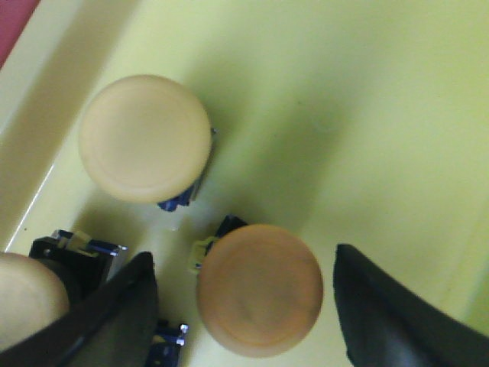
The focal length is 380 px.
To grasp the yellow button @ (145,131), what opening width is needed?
Approximately 38 mm
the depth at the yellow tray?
Approximately 193 mm
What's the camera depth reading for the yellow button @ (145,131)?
Approximately 111 mm
